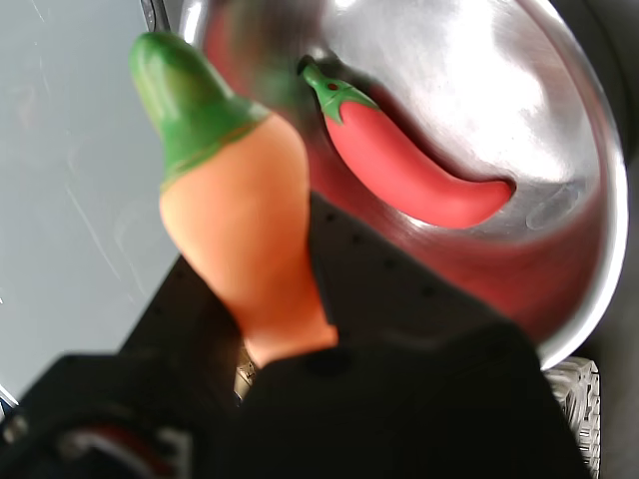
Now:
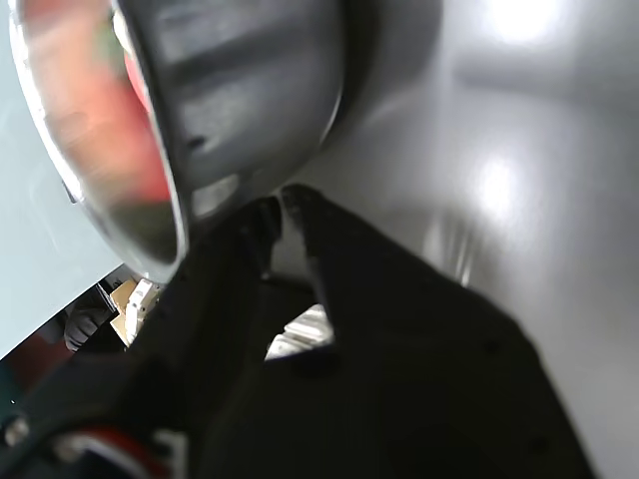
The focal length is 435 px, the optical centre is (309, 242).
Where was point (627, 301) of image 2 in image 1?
out of view
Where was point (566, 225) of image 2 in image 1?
out of view
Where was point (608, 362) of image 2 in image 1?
out of view
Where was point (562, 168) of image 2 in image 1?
out of view
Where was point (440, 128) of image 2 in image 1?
out of view
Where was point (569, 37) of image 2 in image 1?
out of view
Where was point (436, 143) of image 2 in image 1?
out of view
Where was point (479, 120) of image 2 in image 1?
out of view
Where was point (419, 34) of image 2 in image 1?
out of view
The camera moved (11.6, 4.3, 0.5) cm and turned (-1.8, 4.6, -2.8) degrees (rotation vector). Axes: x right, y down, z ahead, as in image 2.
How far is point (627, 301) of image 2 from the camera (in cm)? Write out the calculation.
Match in image 1: out of view, so can't triangulate
Estimated depth ≈ 13.5 cm
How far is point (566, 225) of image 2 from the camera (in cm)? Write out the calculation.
Match in image 1: out of view, so can't triangulate
Estimated depth ≈ 14.2 cm
